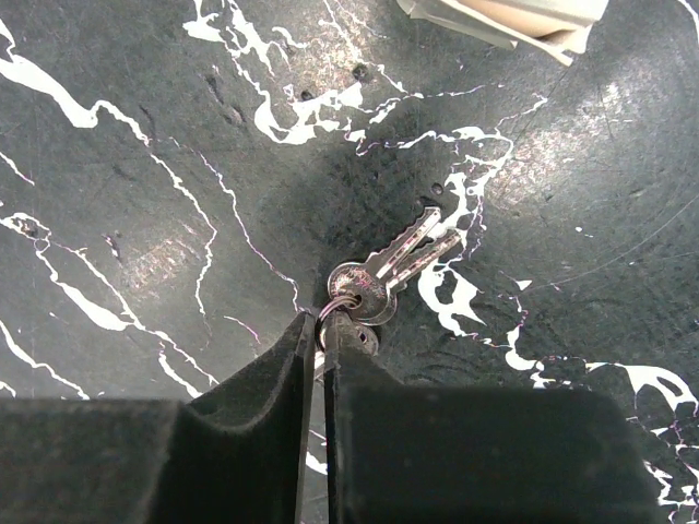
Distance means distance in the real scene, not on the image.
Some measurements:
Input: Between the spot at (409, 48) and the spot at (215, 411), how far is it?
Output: 98 millimeters
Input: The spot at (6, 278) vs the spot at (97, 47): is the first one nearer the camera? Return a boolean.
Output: false
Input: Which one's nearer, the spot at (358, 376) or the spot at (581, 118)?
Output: the spot at (358, 376)
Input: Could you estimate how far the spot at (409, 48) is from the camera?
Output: 121 millimeters
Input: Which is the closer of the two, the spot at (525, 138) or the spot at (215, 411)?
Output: the spot at (215, 411)
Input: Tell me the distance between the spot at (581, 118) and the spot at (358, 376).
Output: 89 millimeters
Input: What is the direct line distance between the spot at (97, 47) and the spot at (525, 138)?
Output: 120 millimeters
